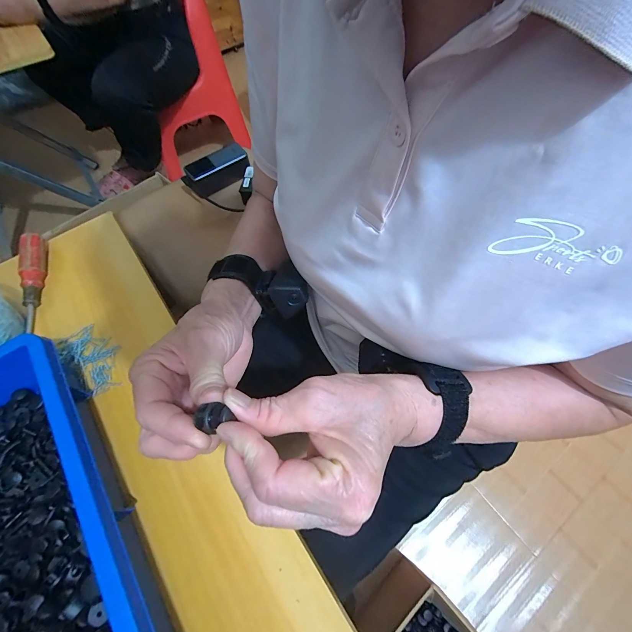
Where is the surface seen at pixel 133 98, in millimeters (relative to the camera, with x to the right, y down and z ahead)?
(-532, -635, 863)

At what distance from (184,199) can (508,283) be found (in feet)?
2.191

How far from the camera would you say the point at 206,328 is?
0.196 meters

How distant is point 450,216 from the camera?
0.147m

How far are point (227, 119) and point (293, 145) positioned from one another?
1194 millimetres

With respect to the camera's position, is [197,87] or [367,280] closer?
[367,280]

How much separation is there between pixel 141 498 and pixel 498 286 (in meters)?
0.325

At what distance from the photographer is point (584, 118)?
10.4 centimetres

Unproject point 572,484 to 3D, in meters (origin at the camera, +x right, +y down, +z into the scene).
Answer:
(0.591, 0.388, 0.680)

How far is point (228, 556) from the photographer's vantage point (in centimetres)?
24.1

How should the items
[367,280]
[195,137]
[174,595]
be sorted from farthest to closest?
[195,137]
[174,595]
[367,280]

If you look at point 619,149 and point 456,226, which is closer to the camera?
point 619,149

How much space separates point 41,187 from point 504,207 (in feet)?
5.403

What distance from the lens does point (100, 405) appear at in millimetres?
304

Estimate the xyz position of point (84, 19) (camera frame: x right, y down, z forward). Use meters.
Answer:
(-0.571, -0.729, 0.727)

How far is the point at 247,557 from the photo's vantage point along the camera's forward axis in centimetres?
24.1

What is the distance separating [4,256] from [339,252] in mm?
1461

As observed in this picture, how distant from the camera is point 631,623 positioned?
0.565m

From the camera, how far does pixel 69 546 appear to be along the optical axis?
23.2 cm

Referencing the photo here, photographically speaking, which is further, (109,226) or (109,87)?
(109,87)

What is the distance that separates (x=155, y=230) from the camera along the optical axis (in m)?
0.600

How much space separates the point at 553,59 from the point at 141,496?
38.0cm

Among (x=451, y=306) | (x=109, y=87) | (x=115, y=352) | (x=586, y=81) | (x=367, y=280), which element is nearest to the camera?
(x=586, y=81)
